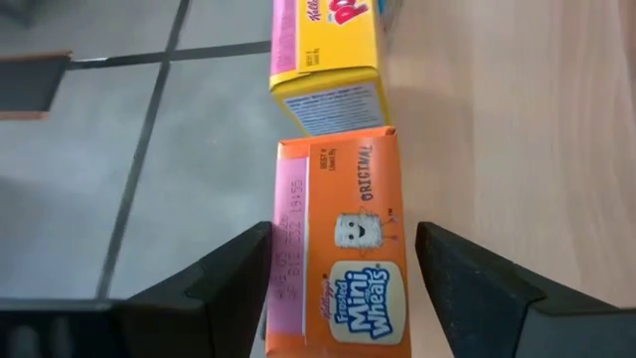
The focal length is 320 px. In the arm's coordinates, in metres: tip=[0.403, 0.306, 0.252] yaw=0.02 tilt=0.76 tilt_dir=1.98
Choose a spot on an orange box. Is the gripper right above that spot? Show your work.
Orange box: at (343, 248)
Going straight down, the gripper lands at: (350, 238)
Error right in the image ≈ 0.003 m
Error up in the image ≈ -0.005 m
Image right, in the arm's axes = (cos(yaw), sin(yaw)) = (cos(0.02), sin(0.02)) = (1.000, 0.020)
Image up, in the arm's axes = (-sin(yaw), cos(yaw)) = (-0.020, 1.000)
Move = error right × image right + error up × image up = 0.003 × (1.000, 0.020) + (-0.005) × (-0.020, 1.000) = (0.003, -0.005) m
Goal = tip + move = (0.403, 0.306) + (0.003, -0.005) = (0.406, 0.301) m
Length of the move = √(0.003² + (-0.005)²) = 0.006 m
Lined up (within 0.02 m)? 0.006 < 0.02, so yes
